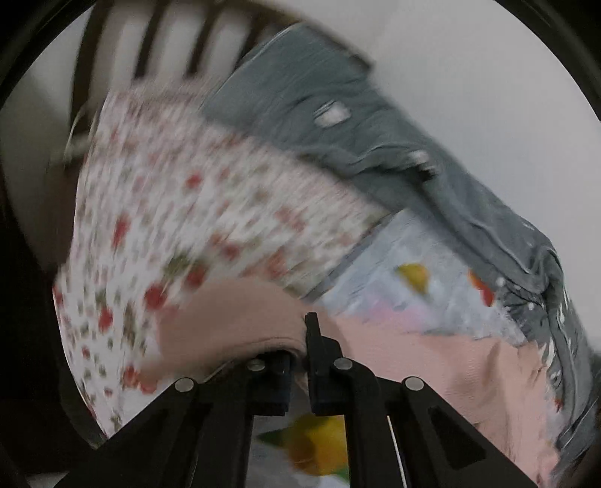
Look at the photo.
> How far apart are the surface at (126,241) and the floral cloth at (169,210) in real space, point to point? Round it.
0.05 m.
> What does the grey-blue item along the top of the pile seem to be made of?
Denim-like fabric
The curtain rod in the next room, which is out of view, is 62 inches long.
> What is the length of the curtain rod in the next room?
The curtain rod is 62 inches long.
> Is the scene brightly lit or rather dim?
The scene is rather dim, with dark areas around the edges.
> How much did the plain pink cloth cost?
The photo can't show what the pink cloth cost, so I can't tell.
